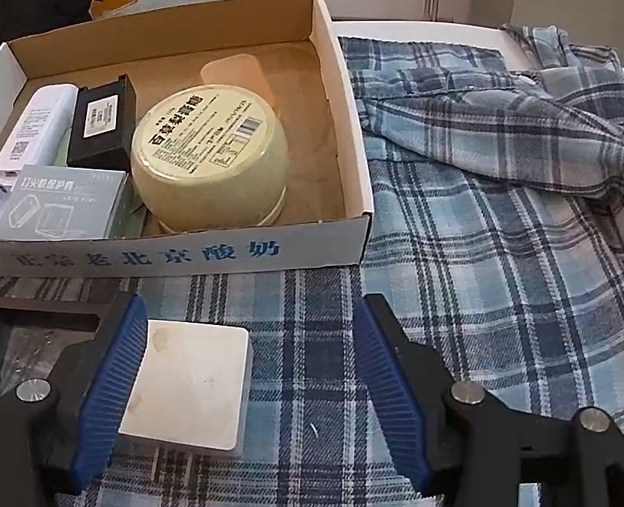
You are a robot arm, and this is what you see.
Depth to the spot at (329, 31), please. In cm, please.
23.8

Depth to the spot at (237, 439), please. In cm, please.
15.1

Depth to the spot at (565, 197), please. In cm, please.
22.6

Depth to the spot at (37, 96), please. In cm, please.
25.7

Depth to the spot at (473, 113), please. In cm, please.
24.1

